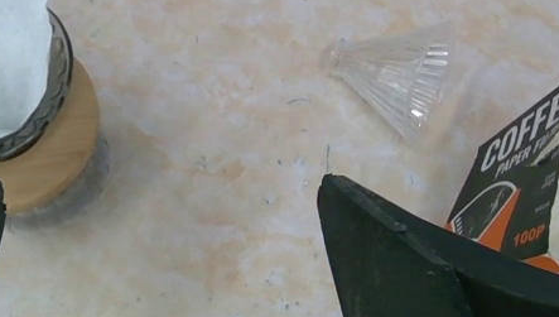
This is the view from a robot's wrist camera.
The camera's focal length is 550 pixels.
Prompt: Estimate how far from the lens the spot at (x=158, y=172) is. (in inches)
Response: It's roughly 16.6 inches from the lens.

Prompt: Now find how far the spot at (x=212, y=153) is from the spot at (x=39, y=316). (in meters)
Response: Around 0.175 meters, point to point.

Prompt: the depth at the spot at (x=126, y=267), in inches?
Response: Roughly 15.4 inches.

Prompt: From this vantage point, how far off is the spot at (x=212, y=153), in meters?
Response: I'd say 0.437 meters.

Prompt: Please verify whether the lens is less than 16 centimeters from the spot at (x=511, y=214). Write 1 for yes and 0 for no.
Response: 0

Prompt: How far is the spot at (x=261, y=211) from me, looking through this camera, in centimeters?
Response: About 42.6 centimeters.

